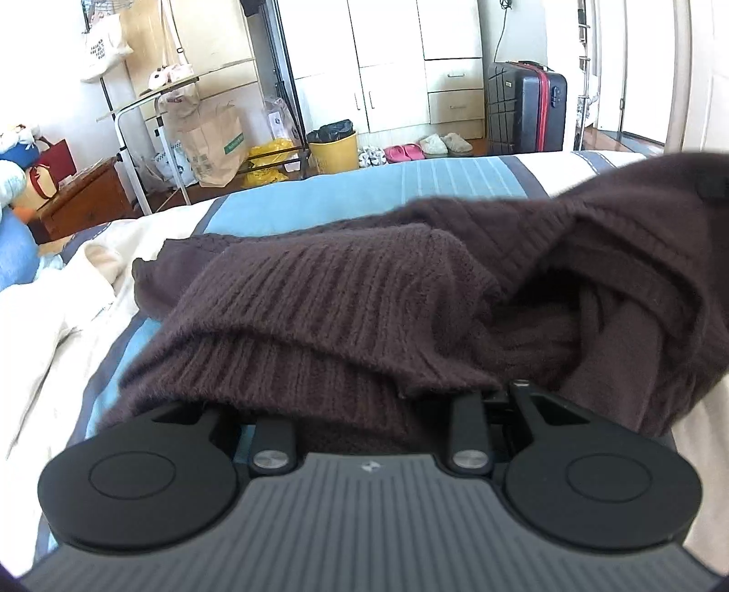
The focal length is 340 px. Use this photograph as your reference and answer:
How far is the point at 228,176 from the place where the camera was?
4.552 feet

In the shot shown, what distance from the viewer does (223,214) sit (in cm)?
53.8

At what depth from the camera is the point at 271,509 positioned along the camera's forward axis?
50 millimetres

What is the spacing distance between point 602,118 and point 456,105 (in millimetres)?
1264

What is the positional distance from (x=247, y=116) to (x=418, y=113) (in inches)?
36.32

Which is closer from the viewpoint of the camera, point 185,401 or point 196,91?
point 185,401

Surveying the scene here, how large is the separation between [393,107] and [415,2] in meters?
0.63

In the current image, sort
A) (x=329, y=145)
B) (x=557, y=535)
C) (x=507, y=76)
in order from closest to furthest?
(x=557, y=535) < (x=507, y=76) < (x=329, y=145)

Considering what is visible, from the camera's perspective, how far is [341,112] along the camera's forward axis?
5.254ft

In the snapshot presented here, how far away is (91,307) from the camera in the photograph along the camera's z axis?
400 mm

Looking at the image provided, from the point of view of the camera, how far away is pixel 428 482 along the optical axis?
5.7 cm

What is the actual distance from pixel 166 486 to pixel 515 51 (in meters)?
1.80

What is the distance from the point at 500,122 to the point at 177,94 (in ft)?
5.07

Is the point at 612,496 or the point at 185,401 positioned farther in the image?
the point at 185,401

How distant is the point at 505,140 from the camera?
1.14 metres

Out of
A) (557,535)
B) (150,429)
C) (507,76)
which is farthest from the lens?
(507,76)

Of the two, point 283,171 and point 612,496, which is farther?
point 283,171

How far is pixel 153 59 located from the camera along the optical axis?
1.22 metres

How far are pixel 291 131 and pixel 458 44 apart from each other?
103.0 cm

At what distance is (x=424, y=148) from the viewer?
1690 millimetres

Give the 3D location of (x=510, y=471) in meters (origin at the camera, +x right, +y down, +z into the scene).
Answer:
(0.028, 0.035, 0.056)

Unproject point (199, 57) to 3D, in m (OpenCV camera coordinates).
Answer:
(-0.878, -1.223, 1.292)

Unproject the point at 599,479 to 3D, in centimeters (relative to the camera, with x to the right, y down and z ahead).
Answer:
(4.6, 3.8, 4.9)
